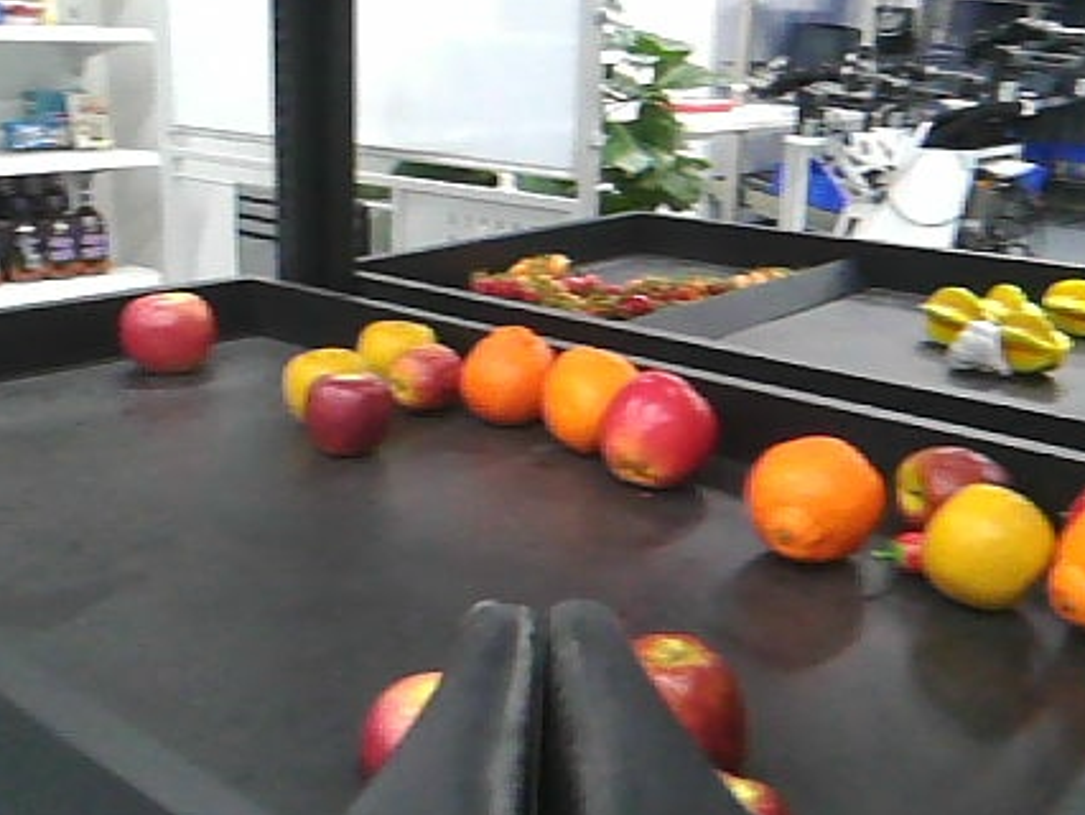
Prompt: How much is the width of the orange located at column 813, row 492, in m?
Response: 0.096 m

